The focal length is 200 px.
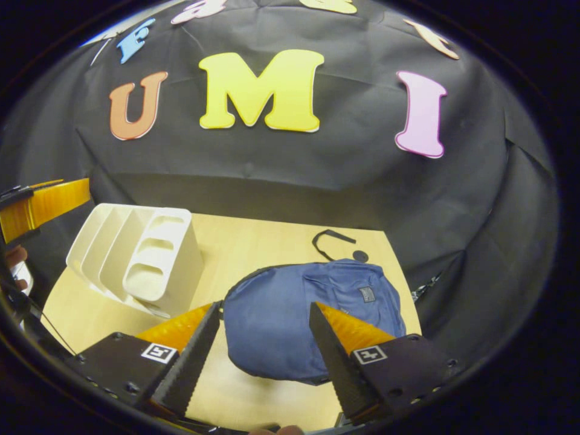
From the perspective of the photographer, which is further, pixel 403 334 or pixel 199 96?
pixel 199 96

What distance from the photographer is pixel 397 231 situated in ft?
2.285

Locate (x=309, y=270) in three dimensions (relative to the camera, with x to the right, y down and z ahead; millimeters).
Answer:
(49, 142, 465)

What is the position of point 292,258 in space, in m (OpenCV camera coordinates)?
(0.010, 0.134, 0.577)

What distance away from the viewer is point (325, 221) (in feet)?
2.322

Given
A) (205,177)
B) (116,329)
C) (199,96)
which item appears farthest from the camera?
(205,177)

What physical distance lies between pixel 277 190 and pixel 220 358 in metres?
0.553

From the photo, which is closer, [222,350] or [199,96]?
[222,350]

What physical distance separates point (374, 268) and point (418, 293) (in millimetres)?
979

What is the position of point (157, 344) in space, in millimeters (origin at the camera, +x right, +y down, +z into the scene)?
(-60, 67, 59)

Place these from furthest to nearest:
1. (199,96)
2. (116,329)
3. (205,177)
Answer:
(205,177)
(199,96)
(116,329)

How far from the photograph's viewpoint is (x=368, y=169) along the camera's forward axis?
0.543m

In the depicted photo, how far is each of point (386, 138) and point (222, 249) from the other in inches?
24.01

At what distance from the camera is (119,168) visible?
0.552 m

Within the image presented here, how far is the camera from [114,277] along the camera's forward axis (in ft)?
0.963

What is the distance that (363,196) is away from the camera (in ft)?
2.010

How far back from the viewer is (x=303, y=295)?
0.408m

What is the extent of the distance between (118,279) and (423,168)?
898 millimetres

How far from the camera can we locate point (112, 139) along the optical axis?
0.479 m

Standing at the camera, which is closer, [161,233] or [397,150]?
[161,233]

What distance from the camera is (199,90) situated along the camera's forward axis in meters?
0.434

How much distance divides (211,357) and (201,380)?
0.240 feet

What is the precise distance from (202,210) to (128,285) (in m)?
0.505
